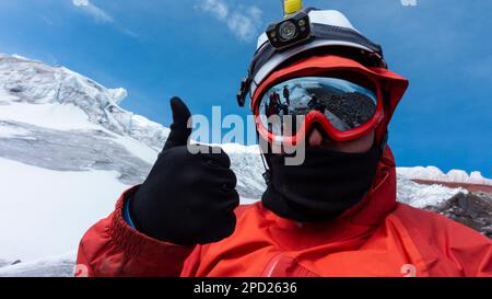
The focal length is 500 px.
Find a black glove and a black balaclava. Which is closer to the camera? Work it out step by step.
Black glove: at (186, 191), depth: about 57.2 cm
Black balaclava: at (319, 183), depth: about 67.3 cm
Compare the depths: 57.2 < 67.3
Answer: black glove
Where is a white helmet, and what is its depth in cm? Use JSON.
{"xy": [313, 39], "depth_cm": 72.4}
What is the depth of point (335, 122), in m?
0.697
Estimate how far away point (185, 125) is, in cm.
61.6
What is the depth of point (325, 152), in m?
0.678
